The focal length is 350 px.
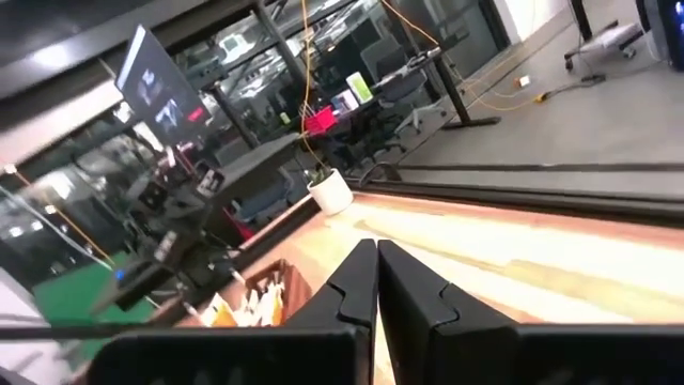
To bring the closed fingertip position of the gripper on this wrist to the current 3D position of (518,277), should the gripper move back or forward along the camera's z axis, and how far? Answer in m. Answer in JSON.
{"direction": "forward", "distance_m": 0.208}

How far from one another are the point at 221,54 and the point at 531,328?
12.895ft

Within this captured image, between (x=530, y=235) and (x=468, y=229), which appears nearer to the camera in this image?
(x=530, y=235)

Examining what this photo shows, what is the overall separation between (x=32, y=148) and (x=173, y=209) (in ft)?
10.85

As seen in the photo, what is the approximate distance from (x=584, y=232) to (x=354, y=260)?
32.1cm

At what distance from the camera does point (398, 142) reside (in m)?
4.17

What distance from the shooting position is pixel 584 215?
1.112 feet

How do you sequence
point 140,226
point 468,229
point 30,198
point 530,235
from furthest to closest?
point 30,198
point 140,226
point 468,229
point 530,235

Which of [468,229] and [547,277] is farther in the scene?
[468,229]

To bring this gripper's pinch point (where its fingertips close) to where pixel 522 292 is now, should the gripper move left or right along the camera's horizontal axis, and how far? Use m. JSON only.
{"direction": "right", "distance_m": 0.144}

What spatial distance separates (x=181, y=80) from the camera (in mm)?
1069

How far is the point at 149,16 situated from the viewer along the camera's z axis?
121.25 inches

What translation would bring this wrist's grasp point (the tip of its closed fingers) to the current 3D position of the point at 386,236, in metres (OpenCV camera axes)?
(0.049, 0.044, 0.404)

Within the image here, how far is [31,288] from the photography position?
2844 millimetres

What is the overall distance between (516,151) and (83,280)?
363.2cm

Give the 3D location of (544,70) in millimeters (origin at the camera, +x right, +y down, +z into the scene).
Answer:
(2007, -1263, 3469)

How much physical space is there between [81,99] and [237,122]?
2.27 metres

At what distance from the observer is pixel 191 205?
56.4 cm

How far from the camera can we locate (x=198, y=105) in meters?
1.09

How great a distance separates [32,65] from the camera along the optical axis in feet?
8.91

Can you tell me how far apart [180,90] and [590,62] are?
352.6 centimetres

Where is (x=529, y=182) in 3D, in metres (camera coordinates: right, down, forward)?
(1.115, -0.075, 2.092)

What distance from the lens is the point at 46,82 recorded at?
284.5 cm

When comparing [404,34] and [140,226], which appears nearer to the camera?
[140,226]

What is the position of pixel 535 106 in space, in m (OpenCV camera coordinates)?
(1.640, -0.763, 2.966)

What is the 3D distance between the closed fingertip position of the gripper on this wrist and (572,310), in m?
0.23

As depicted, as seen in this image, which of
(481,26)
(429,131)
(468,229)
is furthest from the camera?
(481,26)
